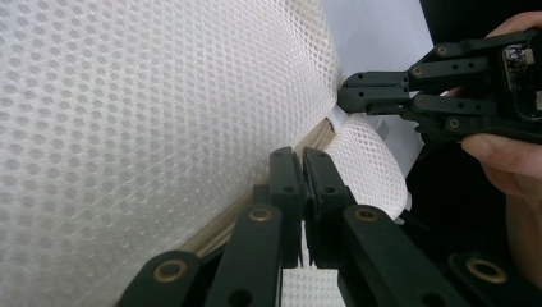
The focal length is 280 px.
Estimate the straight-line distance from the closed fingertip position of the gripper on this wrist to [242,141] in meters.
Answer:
0.03

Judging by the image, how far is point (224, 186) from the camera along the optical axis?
0.12 metres

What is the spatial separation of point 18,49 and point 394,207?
192mm

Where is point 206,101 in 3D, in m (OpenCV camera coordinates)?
(-0.027, -0.022, 0.116)

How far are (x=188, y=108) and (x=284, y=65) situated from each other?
5.9 centimetres

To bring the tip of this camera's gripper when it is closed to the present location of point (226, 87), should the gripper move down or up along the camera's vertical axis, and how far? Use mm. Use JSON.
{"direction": "up", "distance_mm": 37}

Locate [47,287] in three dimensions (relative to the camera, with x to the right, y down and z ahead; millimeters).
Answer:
(-65, 39, 80)

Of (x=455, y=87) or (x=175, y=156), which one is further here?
(x=455, y=87)

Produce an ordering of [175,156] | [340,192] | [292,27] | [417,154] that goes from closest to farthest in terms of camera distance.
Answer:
[340,192] < [175,156] < [292,27] < [417,154]

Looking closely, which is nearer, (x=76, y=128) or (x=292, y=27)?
(x=76, y=128)

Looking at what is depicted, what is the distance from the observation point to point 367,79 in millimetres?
170

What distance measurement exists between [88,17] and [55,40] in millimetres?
14

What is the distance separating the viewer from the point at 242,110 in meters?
0.13

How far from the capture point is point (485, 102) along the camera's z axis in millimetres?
162

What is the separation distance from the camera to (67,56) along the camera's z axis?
0.09 m

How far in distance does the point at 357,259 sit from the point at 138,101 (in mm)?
88

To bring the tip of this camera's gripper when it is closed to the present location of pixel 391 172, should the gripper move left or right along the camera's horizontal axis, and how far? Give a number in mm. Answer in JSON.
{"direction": "right", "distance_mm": 69}

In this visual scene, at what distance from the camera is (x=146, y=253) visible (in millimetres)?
86

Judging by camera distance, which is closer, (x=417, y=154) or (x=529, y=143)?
(x=529, y=143)

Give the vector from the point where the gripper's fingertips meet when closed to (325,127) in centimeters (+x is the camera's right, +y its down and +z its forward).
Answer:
(2.2, -2.3, 4.9)

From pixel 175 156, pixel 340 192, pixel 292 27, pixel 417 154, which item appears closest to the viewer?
pixel 340 192

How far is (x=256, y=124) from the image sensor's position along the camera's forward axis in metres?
0.13

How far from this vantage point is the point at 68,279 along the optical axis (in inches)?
3.30

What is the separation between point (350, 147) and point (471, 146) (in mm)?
73

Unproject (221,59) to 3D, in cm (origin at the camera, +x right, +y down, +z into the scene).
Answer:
(-2.2, -4.2, 12.4)

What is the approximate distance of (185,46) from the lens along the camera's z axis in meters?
0.12
